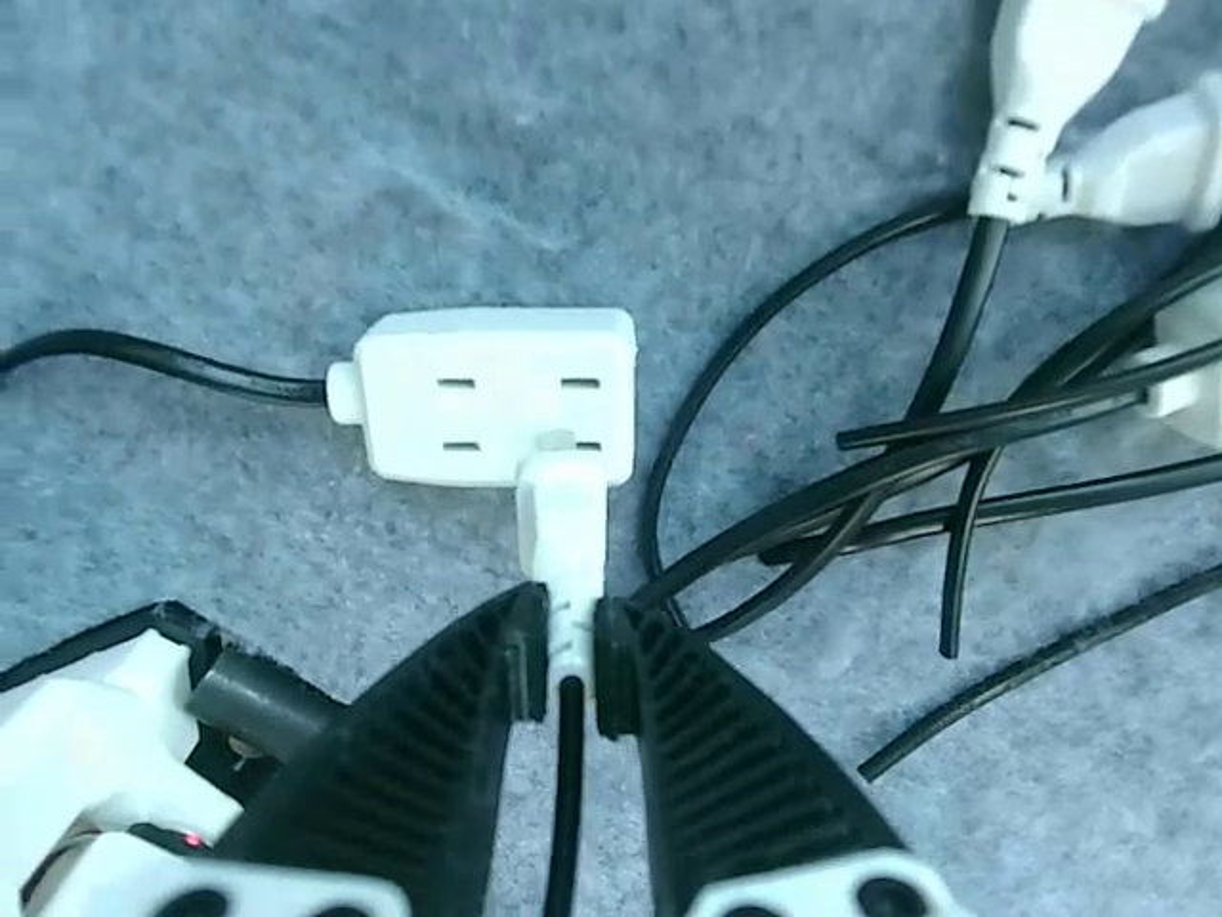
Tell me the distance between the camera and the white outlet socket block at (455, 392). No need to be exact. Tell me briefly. 150 millimetres or so.
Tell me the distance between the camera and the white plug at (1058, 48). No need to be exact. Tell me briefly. 133 millimetres or so.
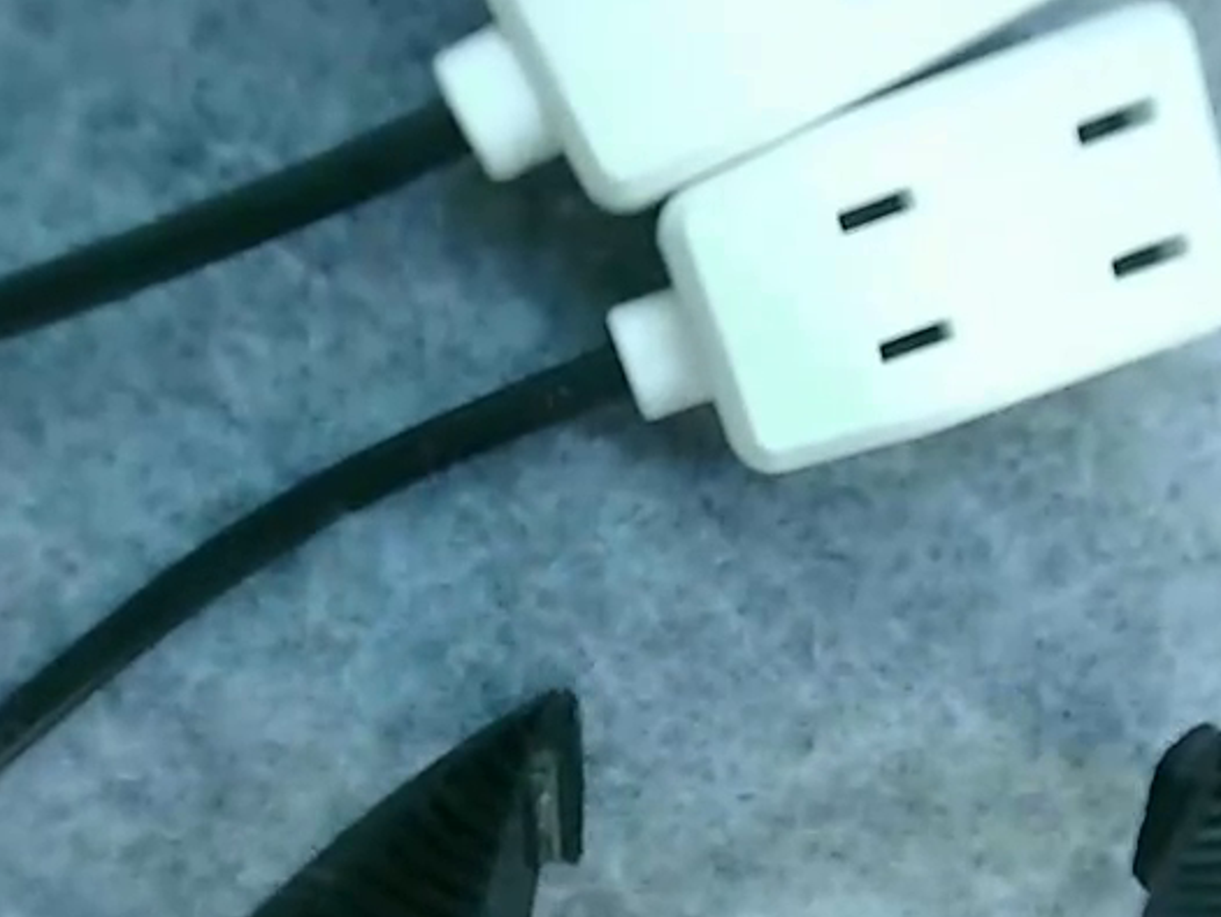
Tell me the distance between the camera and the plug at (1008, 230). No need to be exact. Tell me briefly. 90 millimetres or so.
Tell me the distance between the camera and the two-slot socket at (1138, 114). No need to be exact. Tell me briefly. 89 millimetres or so.
